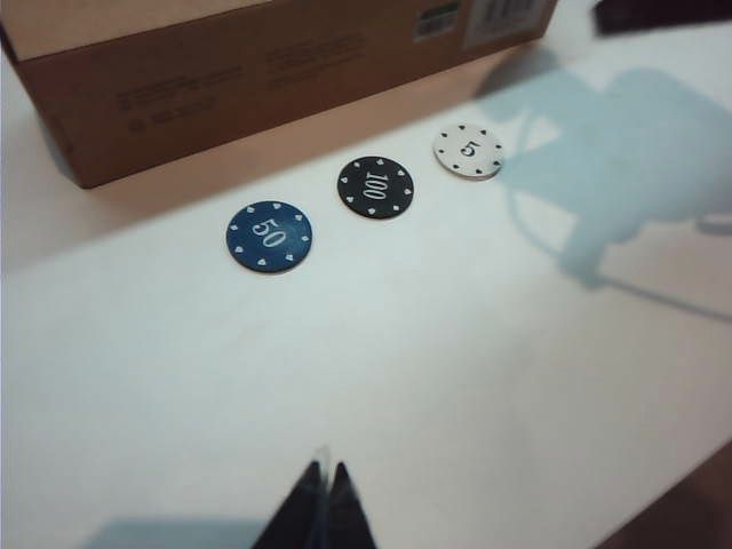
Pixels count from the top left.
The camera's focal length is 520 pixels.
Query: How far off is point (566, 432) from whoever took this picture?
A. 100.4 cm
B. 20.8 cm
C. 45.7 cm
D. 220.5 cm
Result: B. 20.8 cm
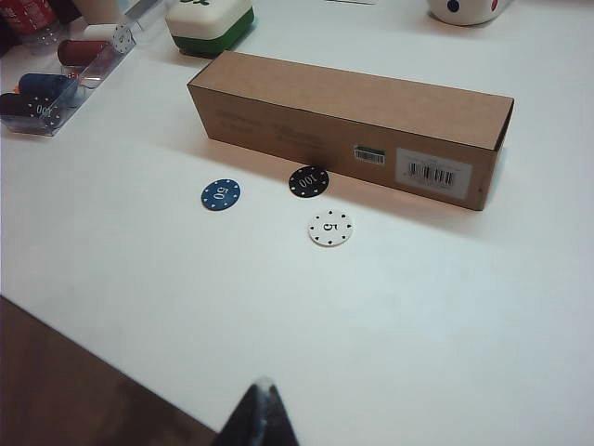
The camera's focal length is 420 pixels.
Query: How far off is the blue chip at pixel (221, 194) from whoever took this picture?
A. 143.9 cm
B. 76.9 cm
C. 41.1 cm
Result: C. 41.1 cm
